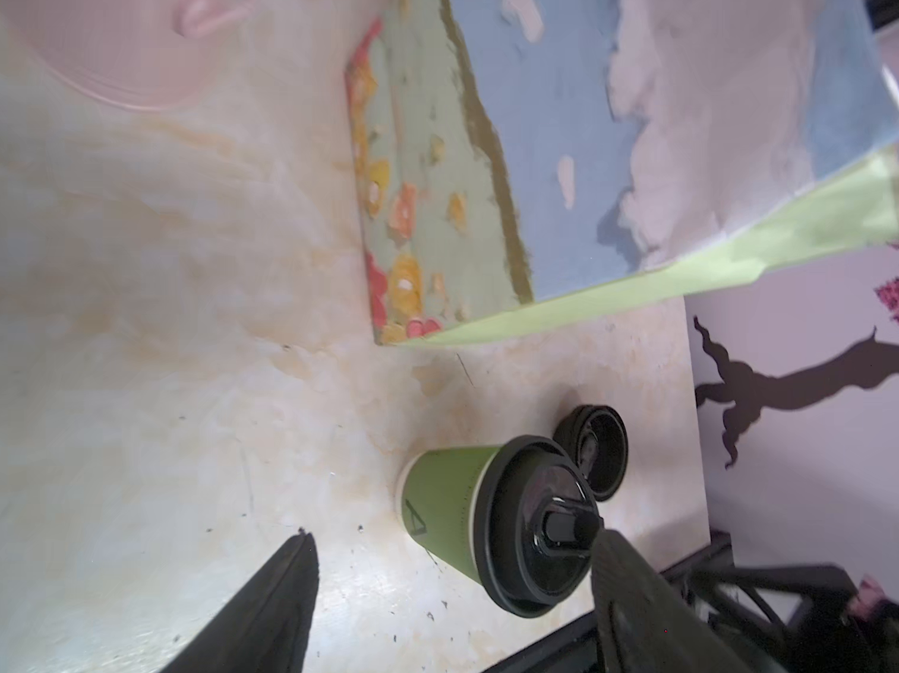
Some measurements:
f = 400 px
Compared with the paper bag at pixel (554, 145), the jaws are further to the left in the image.
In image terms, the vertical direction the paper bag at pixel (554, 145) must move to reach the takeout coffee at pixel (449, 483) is down.
